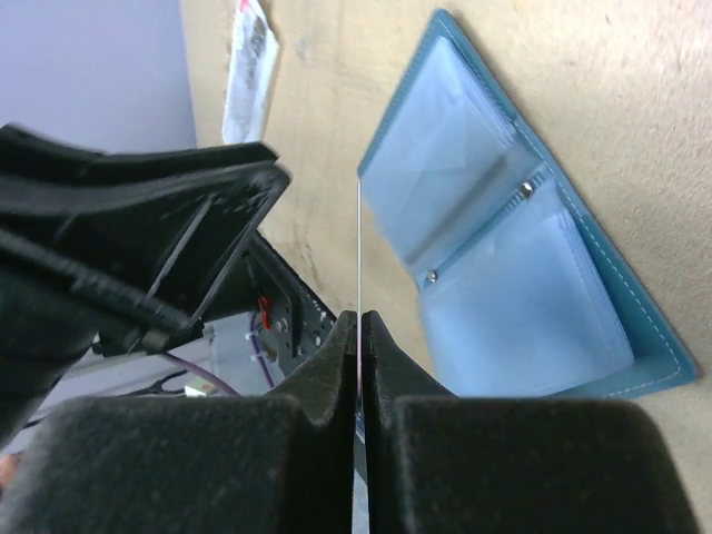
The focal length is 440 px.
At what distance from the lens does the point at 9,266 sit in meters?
0.16

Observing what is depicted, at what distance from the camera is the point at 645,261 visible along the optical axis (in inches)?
5.22

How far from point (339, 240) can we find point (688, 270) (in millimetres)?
212

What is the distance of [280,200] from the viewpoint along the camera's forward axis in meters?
0.38

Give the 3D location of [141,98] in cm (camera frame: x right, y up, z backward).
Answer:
(-29.9, 23.5, -58.3)

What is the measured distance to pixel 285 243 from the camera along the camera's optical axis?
39.7 cm

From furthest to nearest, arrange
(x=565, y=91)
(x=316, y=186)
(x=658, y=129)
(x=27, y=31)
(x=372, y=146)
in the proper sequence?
(x=27, y=31) → (x=316, y=186) → (x=372, y=146) → (x=565, y=91) → (x=658, y=129)

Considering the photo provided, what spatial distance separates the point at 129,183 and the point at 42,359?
0.09 m

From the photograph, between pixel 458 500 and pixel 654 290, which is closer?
pixel 458 500

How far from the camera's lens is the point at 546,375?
153 millimetres

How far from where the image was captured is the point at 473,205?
177mm

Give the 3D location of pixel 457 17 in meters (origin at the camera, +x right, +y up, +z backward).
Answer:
(0.038, 0.102, -0.172)

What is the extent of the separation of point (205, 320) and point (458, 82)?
14.00 inches

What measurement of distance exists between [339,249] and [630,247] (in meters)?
0.20

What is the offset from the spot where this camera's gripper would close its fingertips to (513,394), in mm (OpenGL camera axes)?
(59, -31, -19)

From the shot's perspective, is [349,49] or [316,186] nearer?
[349,49]

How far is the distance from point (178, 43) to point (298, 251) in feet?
1.30

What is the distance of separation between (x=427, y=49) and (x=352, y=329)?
0.13 m

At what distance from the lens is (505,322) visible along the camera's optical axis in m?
0.17

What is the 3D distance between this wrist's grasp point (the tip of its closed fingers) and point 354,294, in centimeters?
15.4

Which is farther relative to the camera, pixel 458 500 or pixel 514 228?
pixel 514 228

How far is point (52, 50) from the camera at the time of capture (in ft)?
1.69

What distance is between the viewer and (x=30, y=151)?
0.19 m

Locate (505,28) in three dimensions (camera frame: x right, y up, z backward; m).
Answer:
(0.051, 0.088, -0.155)

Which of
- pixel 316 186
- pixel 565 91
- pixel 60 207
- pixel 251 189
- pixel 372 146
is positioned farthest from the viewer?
pixel 316 186

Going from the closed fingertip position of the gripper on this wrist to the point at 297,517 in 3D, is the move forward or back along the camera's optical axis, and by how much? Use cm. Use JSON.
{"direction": "back", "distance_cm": 10.9}

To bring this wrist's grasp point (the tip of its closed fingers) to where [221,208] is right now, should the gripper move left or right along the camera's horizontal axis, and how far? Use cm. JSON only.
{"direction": "left", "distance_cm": 6.2}
